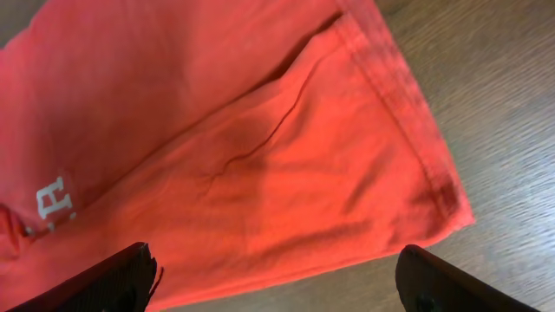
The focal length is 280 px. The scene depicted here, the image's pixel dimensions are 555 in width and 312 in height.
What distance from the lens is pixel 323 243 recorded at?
228 mm

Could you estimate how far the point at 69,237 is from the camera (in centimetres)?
30.4

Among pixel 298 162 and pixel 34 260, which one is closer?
pixel 298 162

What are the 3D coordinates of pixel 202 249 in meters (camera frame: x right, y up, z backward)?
(-0.067, -0.087, -0.261)

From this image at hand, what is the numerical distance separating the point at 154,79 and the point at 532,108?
0.292 meters

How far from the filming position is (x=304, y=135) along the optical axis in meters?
0.223

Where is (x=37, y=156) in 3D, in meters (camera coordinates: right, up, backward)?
(-0.271, -0.001, -0.318)

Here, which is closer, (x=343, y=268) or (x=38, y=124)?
(x=343, y=268)

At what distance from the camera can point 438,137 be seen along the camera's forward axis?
0.642 feet

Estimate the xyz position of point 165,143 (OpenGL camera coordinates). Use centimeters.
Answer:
(-10.3, 1.1, -26.4)

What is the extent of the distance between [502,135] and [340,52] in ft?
0.403

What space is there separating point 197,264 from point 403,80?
237 millimetres

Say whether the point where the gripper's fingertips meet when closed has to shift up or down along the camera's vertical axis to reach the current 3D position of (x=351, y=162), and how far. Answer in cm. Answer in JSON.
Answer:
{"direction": "up", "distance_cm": 2.9}

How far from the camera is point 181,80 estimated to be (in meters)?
0.253

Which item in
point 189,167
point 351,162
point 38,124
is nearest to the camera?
point 351,162

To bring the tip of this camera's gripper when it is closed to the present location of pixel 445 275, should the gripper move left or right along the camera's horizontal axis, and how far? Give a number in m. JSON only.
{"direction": "right", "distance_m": 0.043}

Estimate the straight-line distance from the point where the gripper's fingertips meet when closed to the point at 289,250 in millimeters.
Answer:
150

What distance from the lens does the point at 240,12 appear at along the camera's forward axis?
0.230 metres

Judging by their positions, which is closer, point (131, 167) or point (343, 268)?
point (343, 268)

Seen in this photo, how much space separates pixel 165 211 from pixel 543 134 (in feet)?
0.978

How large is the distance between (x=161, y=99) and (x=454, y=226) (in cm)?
26.2

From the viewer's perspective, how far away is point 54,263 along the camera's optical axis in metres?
0.314

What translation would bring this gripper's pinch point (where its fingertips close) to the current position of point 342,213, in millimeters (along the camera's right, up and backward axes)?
(53, -11, -126)

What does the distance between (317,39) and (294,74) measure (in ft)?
0.101

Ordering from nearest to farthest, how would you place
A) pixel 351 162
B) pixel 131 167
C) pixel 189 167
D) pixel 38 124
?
1. pixel 351 162
2. pixel 189 167
3. pixel 131 167
4. pixel 38 124

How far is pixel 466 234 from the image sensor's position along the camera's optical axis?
19.7 cm

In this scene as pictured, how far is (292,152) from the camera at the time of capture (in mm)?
227
